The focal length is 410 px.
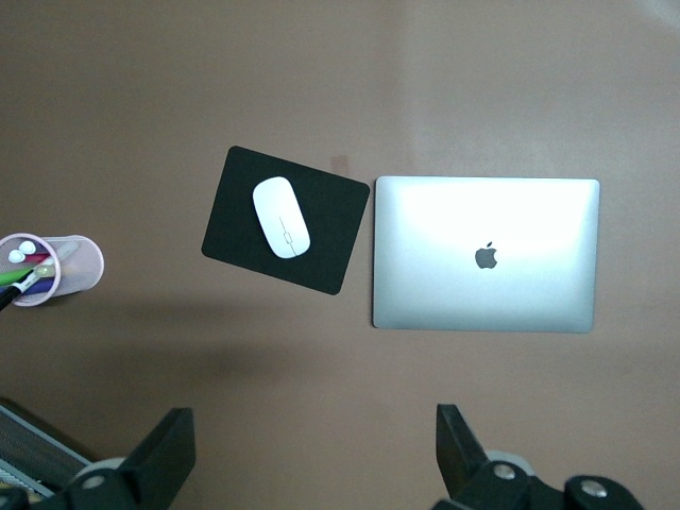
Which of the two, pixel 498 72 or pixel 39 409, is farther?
pixel 39 409

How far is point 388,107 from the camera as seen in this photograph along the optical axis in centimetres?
56.5

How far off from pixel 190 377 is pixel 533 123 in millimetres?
602

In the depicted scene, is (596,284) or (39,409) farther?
(39,409)

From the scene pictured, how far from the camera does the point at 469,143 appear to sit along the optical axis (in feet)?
1.847

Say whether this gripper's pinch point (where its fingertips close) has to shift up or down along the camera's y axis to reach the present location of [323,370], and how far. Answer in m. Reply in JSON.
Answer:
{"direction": "down", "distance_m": 0.097}

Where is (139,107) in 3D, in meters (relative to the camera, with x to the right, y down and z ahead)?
(-0.289, -0.215, 0.579)

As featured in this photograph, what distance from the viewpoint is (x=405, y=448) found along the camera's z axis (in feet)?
1.941

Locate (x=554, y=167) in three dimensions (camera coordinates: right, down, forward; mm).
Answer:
(288, -126, 560)

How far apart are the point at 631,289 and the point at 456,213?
0.266m

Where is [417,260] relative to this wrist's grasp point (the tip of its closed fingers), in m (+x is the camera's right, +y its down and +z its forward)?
(0.112, -0.060, 0.405)

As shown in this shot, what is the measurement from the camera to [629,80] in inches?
21.63

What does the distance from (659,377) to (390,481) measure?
1.331 ft

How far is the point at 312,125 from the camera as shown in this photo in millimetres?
570

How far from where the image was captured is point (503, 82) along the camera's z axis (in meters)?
0.556

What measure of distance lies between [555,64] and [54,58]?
69.8 cm

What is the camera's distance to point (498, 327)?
1.871 ft

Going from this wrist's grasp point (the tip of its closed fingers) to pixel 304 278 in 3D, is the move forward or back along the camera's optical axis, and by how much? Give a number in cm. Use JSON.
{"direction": "forward", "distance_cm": 41.9}

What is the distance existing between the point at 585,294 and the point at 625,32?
13.98 inches

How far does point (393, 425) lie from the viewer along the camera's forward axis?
0.590m

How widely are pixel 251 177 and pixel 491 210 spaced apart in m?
0.335

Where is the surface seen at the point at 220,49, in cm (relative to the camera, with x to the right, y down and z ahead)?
(-17.1, -29.3, 57.0)

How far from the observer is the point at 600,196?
0.559 metres

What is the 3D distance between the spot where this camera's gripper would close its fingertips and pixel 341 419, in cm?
46.1
